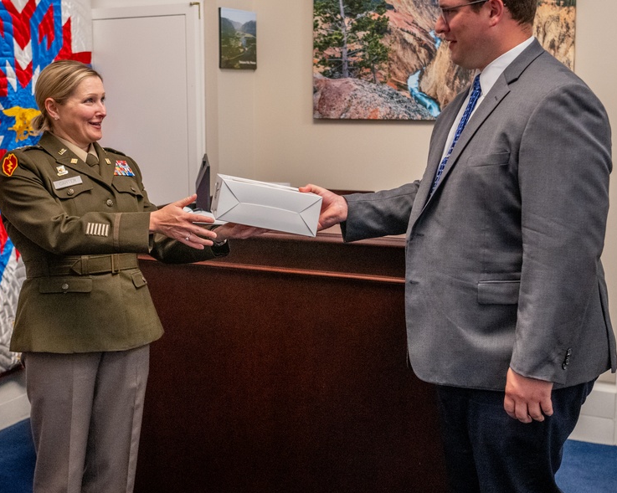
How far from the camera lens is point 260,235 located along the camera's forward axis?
8.32ft

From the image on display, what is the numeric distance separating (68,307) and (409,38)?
237 centimetres

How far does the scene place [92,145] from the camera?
7.52 feet

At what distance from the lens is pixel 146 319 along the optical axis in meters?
2.26

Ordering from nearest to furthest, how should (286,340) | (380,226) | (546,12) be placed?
(380,226) < (286,340) < (546,12)

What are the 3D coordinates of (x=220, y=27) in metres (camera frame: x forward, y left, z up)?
(3.98, 0.41, 1.01)

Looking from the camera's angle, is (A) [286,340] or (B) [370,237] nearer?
(B) [370,237]

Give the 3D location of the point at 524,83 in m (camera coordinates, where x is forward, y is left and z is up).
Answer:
(1.71, -0.43, 0.32)

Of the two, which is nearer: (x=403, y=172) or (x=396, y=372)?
(x=396, y=372)

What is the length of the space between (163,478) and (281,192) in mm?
1280

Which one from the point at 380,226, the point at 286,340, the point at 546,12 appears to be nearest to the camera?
the point at 380,226

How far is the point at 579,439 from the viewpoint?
373 centimetres

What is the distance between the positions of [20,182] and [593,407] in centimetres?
265

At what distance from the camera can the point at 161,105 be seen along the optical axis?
13.2 ft

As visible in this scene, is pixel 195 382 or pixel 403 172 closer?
pixel 195 382

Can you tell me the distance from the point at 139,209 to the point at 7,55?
162 centimetres

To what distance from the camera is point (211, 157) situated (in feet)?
13.2

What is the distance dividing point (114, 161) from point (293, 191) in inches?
23.0

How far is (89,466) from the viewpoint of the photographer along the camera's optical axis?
2312 millimetres

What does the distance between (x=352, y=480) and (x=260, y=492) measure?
12.6 inches

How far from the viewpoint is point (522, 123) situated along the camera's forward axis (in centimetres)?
166

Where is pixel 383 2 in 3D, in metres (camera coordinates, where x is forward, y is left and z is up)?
(3.98, -0.35, 1.12)

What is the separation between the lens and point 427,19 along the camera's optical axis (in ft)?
12.8
